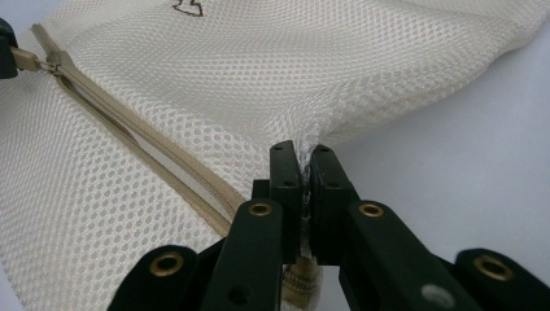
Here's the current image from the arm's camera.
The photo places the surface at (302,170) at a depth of 9.8 cm.
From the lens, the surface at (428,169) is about 15.4 cm away.
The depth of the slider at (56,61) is 18.5 cm.
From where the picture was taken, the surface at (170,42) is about 19.5 cm away.
